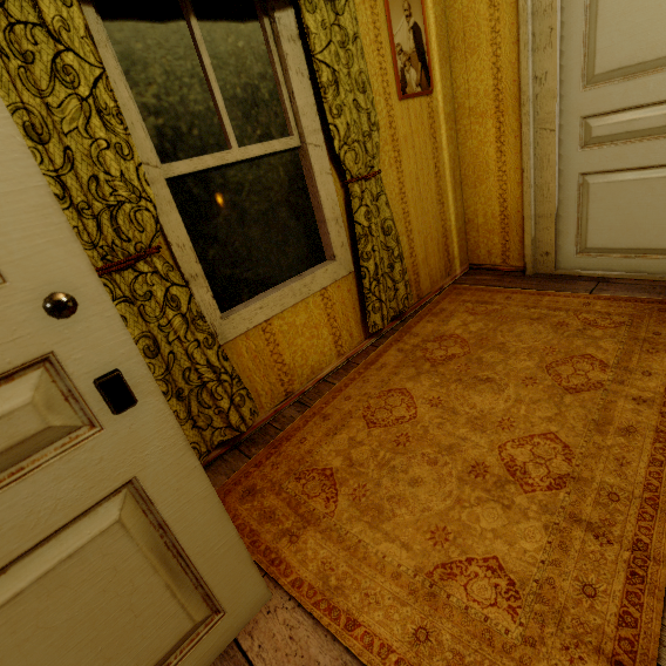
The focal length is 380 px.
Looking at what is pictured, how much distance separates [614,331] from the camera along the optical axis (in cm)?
219

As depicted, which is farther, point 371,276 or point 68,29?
point 371,276

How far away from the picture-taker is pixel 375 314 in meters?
2.62

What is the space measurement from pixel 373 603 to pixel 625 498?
3.19 feet

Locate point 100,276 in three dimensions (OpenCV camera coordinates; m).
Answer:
(-0.90, -0.22, 1.49)

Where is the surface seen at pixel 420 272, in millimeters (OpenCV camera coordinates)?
(730, -504, 3081)

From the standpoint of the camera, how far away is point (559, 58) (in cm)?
242

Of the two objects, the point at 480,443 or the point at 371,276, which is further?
the point at 371,276

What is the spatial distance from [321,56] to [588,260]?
2445 mm

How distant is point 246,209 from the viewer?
2.05 metres

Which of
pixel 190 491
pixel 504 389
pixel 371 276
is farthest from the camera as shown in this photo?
pixel 371 276

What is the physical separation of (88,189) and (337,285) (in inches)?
56.4

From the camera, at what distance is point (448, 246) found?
3.30 m

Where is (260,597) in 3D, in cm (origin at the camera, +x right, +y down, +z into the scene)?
(-24, 90, 132)

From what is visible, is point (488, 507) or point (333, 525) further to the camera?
point (333, 525)

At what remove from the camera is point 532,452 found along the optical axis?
5.27ft

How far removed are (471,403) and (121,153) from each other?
1.93 meters

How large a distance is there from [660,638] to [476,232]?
9.78ft

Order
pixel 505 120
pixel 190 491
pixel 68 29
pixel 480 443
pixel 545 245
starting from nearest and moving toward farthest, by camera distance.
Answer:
pixel 190 491, pixel 68 29, pixel 480 443, pixel 505 120, pixel 545 245

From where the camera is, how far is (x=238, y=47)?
1.86 m

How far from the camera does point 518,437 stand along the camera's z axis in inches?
66.5

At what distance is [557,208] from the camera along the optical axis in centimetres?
286

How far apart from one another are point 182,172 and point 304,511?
1630 mm
